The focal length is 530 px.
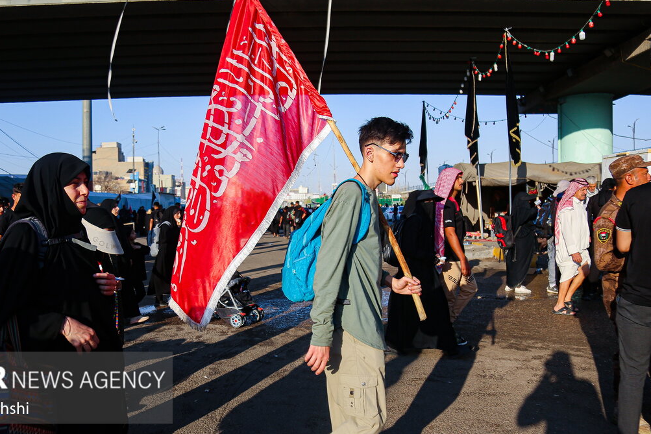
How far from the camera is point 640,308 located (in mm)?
3391

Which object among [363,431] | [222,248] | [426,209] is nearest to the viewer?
[363,431]

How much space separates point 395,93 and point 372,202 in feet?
69.0

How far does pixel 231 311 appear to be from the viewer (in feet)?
25.3

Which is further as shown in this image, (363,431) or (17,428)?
(363,431)

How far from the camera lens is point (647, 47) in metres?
15.6

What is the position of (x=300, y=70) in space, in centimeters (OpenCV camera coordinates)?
(-16, -94, 341)

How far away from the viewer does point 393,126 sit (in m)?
2.80

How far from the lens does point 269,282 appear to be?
1226 cm

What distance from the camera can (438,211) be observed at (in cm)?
625

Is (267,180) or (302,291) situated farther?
(267,180)

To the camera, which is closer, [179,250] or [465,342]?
[179,250]

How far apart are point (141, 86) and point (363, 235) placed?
2053 centimetres

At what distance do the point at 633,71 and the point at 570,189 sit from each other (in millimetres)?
13091

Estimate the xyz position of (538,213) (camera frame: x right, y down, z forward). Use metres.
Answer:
(4.66, -0.06, 11.93)

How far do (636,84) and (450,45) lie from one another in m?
8.06

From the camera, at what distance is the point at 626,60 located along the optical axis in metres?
16.7

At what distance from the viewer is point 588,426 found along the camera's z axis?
4.07m

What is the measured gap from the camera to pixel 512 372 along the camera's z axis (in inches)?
213

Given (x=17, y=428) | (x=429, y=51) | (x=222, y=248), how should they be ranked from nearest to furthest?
(x=17, y=428) < (x=222, y=248) < (x=429, y=51)

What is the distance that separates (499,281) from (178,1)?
33.8ft

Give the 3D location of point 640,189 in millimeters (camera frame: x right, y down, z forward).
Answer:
(1980, -173, 3455)

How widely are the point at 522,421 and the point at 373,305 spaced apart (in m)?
2.25
